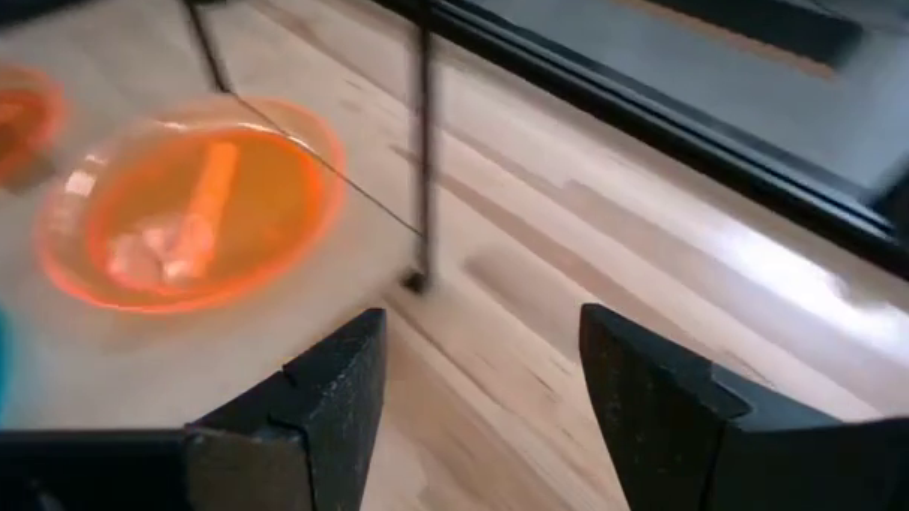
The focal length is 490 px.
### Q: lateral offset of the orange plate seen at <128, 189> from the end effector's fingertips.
Left 7.4 inches

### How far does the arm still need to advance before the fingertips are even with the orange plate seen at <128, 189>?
Around 6.9 inches

